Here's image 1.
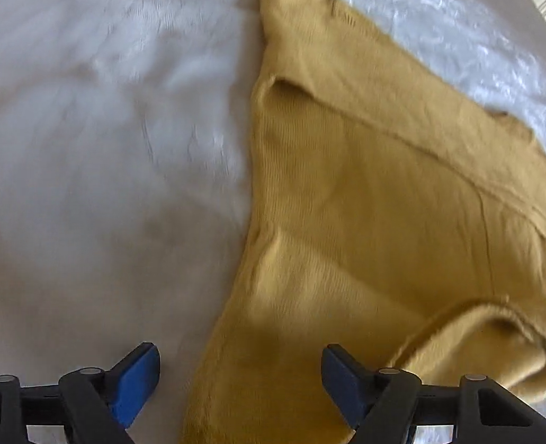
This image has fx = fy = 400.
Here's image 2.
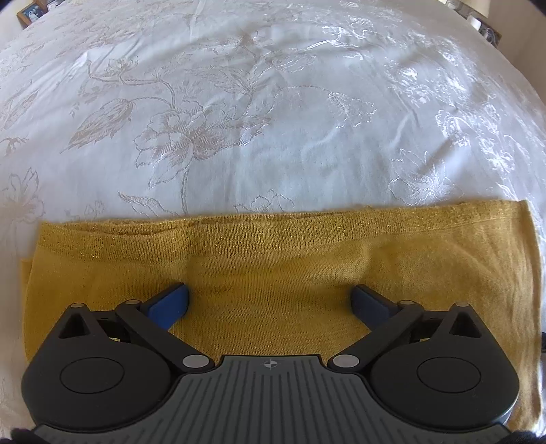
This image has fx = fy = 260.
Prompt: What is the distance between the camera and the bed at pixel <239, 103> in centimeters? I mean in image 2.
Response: 17

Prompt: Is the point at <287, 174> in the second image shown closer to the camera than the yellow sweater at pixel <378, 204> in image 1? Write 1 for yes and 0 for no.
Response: 1

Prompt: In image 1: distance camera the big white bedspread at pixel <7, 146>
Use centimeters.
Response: 15

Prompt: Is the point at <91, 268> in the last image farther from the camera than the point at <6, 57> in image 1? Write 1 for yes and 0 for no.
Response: 0

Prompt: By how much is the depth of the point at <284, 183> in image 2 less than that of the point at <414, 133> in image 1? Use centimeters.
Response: 15

